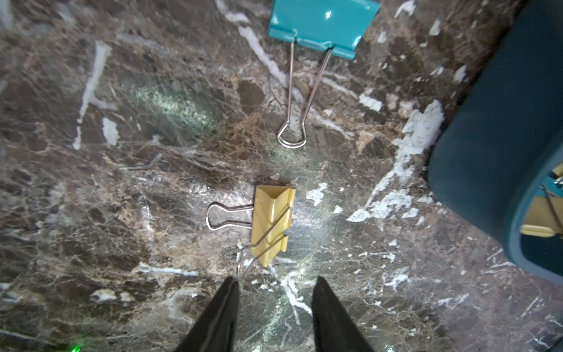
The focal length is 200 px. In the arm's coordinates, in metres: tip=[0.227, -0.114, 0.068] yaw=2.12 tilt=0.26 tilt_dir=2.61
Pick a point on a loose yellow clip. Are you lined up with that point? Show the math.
Loose yellow clip: pixel (271, 222)
Going straight down, the gripper lands at: (261, 237)
Error right in the image ≈ 0.006 m
Error up in the image ≈ 0.012 m
Image right, in the arm's axes = (cos(yaw), sin(yaw)) = (cos(2.12), sin(2.12)) = (-0.522, 0.853)
Image up, in the arm's axes = (-sin(yaw), cos(yaw)) = (-0.853, -0.522)
Move = error right × image right + error up × image up = 0.006 × (-0.522, 0.853) + 0.012 × (-0.853, -0.522) = (-0.013, -0.001) m
Target = tip + move = (0.227, -0.114) + (-0.013, -0.001) = (0.214, -0.115) m
Distance to move = √((-0.013)² + (-0.001)²) = 0.013 m
Lined up (within 0.02 m)? 0.013 < 0.02, so yes
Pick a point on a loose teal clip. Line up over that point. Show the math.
Loose teal clip: pixel (322, 27)
Going straight down, the gripper lands at: (261, 237)
Error right in the image ≈ 0.035 m
Error up in the image ≈ 0.113 m
Image right, in the arm's axes = (cos(yaw), sin(yaw)) = (cos(2.12), sin(2.12)) = (-0.522, 0.853)
Image up, in the arm's axes = (-sin(yaw), cos(yaw)) = (-0.853, -0.522)
Move = error right × image right + error up × image up = 0.035 × (-0.522, 0.853) + 0.113 × (-0.853, -0.522) = (-0.115, -0.029) m
Target = tip + move = (0.227, -0.114) + (-0.115, -0.029) = (0.112, -0.143) m
Distance to move = √((-0.115)² + (-0.029)²) = 0.119 m
Lined up already (within 0.02 m)? 0.119 ≥ 0.02, so no
